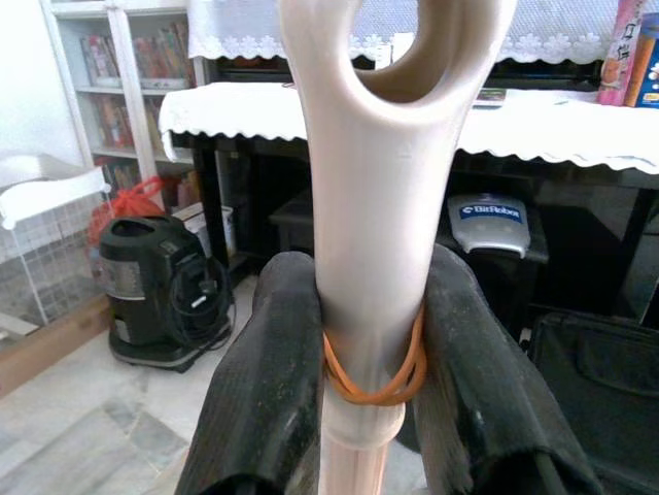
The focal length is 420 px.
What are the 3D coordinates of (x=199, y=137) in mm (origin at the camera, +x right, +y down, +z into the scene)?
(-376, -298, 1170)

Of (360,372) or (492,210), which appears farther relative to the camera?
(492,210)

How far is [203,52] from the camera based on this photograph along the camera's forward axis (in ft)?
4.251

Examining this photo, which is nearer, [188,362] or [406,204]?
[406,204]

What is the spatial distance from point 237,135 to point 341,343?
1.122 metres

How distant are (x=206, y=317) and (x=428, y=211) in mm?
1206

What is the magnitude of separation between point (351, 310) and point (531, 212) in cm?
109.0

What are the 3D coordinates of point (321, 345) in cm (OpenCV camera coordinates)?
(-0.2, 1.6, 6.8)

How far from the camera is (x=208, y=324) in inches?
47.26

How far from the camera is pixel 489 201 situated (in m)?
1.009

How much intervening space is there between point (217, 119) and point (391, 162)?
3.807 feet

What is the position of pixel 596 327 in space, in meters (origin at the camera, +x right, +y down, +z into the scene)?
(0.649, 0.205, 1.035)

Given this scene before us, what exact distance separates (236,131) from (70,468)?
0.883m

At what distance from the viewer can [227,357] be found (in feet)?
0.215

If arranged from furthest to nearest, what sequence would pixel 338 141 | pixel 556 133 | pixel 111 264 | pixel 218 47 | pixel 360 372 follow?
pixel 218 47 > pixel 111 264 > pixel 556 133 > pixel 360 372 > pixel 338 141

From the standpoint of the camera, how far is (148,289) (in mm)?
1104

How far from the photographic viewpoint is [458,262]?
8.5 centimetres

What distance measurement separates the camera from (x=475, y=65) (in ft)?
0.194

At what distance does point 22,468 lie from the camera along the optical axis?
930 millimetres

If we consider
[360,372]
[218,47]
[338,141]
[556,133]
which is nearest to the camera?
[338,141]

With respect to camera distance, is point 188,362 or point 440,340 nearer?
point 440,340

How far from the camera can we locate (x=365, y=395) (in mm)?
80

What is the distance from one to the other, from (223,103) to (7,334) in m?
0.955
